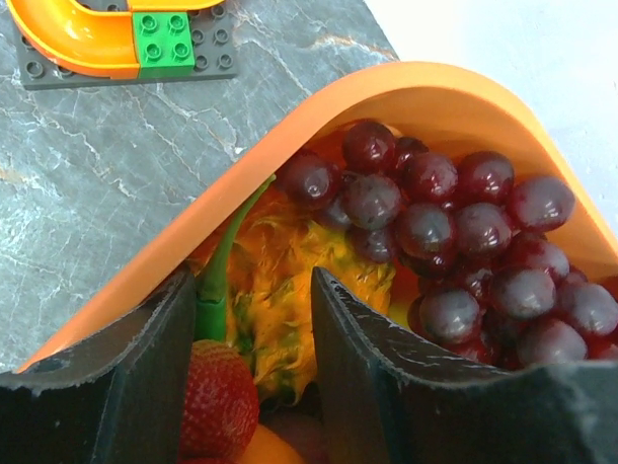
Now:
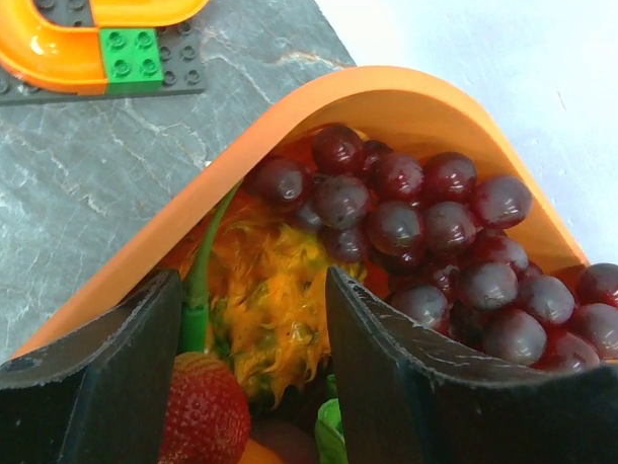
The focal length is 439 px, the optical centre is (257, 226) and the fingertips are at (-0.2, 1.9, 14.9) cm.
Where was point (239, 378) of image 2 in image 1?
[260, 373]
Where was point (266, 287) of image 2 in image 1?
[292, 284]
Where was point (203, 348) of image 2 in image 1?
[224, 339]
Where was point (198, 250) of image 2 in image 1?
[218, 245]
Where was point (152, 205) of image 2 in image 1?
[181, 190]
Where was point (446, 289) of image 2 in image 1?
[478, 294]
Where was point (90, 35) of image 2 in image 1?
[123, 19]
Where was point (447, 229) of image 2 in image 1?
[480, 232]
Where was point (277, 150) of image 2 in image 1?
[308, 144]
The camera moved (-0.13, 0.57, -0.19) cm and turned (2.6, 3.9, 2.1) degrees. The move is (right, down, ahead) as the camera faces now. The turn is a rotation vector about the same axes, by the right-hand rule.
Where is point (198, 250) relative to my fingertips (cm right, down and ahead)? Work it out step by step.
Same point in image 1: (218, 245)
Lens distortion: small
With the camera's turn undone = (218, 245) rotated by (-2.6, -3.9, -2.1) degrees = (189, 267)
Disparity in y = 267 − 250 = 17 px
Pixels from centre = 267 − 226 = 41 px
Depth = (focal length × move down − pixels from centre × move ahead) / disparity = (439 × 0.57 − 41 × (-0.19)) / 17 = (250.23 − (-7.79)) / 17 = 258.02 / 17 = 15.2 cm
Right of the camera = (x − centre x) × depth / focal length = (198 − 257) × 15.2 / 439 = -2.0 cm
Down from the camera = (y − centre y) × depth / focal length = (250 − 226) × 15.2 / 439 = 0.8 cm
Offset = (right, down, depth) − fingertips = (-2.0, 0.8, 15.2) − (-0.2, 1.9, 14.9) = (-1.8, -1.1, 0.3) cm
Between the fingers? maybe
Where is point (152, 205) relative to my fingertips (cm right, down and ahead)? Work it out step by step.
Same point in image 1: (181, 190)
Lens distortion: small
With the camera's turn undone = (181, 190) rotated by (-2.6, -3.9, -2.1) degrees = (149, 213)
Disparity in y = 213 − 205 = 8 px, too small to triangulate
Estimated depth ≈ 27.9 cm
Right of the camera = (x − centre x) × depth / focal length = (152 − 257) × 27.9 / 439 = -6.7 cm
Down from the camera = (y − centre y) × depth / focal length = (205 − 226) × 27.9 / 439 = -1.3 cm
Offset = (right, down, depth) − fingertips = (-6.7, -1.3, 27.9) − (-0.2, 1.9, 14.9) = (-6.5, -3.2, 13.0) cm
Between the fingers? no
